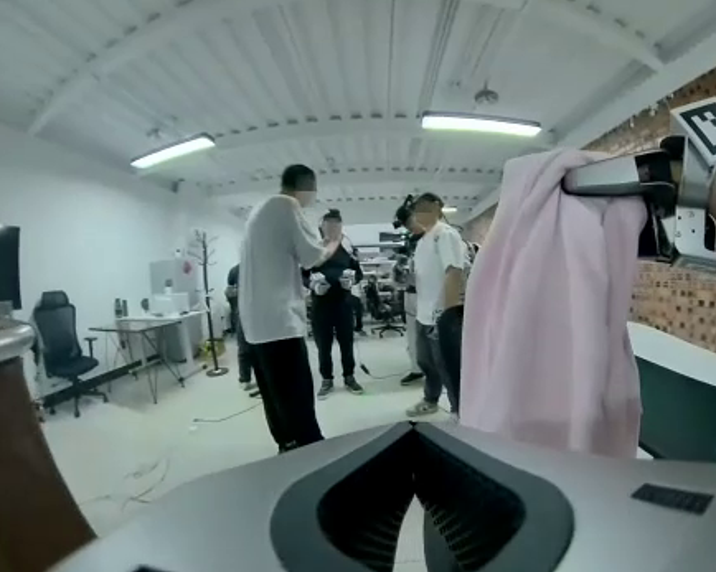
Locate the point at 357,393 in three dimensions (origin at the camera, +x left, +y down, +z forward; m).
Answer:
(0.033, 1.015, 2.261)

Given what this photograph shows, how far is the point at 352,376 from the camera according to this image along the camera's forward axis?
2.399 metres

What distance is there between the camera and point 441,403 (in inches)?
74.70

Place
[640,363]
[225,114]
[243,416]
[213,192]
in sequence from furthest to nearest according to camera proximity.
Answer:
[213,192] > [225,114] > [243,416] > [640,363]

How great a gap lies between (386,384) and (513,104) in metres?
3.312

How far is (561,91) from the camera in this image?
1.570 m

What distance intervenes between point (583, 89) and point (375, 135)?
2.325 metres

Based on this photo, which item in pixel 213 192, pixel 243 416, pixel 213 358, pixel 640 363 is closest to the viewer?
pixel 640 363

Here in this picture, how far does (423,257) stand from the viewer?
61.22 inches

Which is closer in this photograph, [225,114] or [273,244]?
[273,244]

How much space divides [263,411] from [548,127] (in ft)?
14.544

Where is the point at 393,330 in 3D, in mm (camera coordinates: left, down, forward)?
(-641, 830, 4527)

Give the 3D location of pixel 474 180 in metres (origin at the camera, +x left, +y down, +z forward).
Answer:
(-2.053, -1.976, 4.007)

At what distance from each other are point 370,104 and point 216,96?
5.136ft

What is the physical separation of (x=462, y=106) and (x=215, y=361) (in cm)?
422.7

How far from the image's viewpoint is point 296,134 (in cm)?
270.3

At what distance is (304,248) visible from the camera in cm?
121.2

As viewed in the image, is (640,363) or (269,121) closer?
(640,363)

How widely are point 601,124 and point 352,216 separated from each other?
473.6cm

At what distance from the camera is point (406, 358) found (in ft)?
10.153

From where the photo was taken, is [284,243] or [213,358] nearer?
[284,243]

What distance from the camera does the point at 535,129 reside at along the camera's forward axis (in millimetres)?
1785

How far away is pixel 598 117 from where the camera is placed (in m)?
1.511
